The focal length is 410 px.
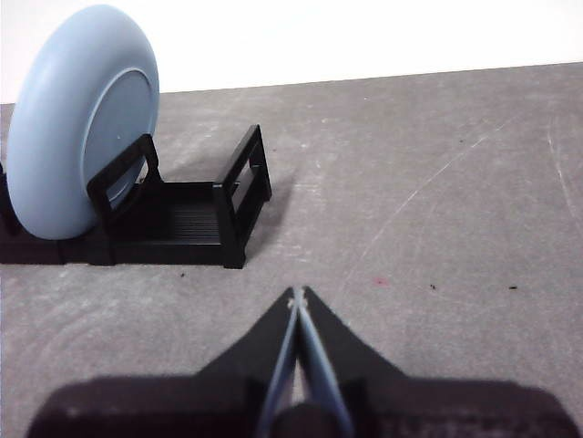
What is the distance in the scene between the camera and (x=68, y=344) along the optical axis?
11.23 inches

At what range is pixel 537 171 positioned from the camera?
0.403 metres

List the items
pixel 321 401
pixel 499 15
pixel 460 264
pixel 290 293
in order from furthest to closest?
pixel 499 15
pixel 460 264
pixel 290 293
pixel 321 401

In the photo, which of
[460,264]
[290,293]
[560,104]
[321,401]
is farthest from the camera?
[560,104]

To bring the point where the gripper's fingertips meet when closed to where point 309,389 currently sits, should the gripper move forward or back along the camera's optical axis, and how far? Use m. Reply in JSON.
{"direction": "back", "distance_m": 0.027}

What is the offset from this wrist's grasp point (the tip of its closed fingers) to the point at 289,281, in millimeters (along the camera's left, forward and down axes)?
(7, 181, 23)

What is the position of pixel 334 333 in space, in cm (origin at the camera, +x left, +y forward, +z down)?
(-0.8, 9.7, 2.7)

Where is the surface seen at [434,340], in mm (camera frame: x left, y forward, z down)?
(-84, 254, 76)

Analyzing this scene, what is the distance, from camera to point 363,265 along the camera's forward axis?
32.0 cm

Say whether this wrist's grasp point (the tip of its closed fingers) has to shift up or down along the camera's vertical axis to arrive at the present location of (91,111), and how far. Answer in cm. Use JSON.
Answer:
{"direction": "up", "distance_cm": 10.1}

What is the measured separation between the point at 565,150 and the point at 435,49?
34.6 centimetres

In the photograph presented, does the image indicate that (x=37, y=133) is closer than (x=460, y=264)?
Yes

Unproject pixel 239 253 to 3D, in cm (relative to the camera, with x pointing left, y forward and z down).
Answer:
(4.8, 32.9, 2.8)

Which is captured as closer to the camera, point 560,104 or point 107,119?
point 107,119

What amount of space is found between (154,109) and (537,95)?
0.501m

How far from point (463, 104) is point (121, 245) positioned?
47.5 cm

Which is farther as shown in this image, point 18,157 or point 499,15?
point 499,15

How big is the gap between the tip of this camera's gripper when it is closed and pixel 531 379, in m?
0.170

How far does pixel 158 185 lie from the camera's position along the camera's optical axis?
428 mm

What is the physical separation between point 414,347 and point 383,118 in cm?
38.3

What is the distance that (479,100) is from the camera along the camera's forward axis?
57.5cm

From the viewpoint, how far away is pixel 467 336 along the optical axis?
0.255 meters

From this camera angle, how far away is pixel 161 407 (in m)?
0.052

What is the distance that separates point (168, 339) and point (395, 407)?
254 mm

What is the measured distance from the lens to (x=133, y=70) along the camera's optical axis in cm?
33.0

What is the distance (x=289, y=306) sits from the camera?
0.111 meters

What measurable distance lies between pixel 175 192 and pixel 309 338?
0.359 metres
